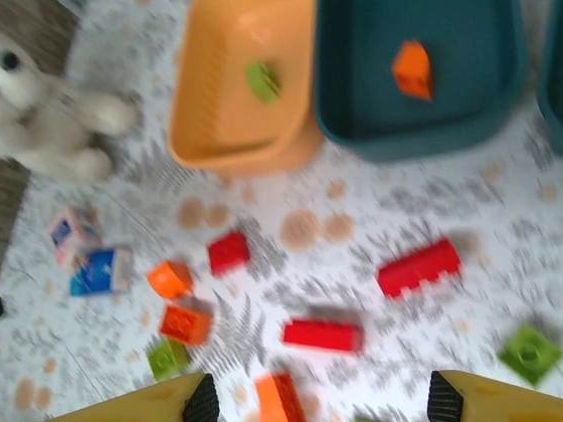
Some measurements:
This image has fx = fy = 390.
1. L/R offset to the teal tray at (473, 40) from the tips in millimetres? Roughly is fine.
Right by 143 mm.
2. State the distance between the gripper fingertips and the orange brick at (185, 326). (Unit: millimetres) Roughly is fine.
About 336 mm.
3. How far must the fingertips go to be at the small green brick at (529, 354) in millimetres? Roughly is fine.
About 228 mm.
4. From the camera, how far is the teal tray at (473, 40) in millimetres? Roughly is fine.
About 357 mm.
5. Give the vertical distance between the gripper's pointing direction and the teal tray at (473, 40) in the hand-mounted camera view. (Unit: millimetres) Roughly is fine.
Up by 87 mm.
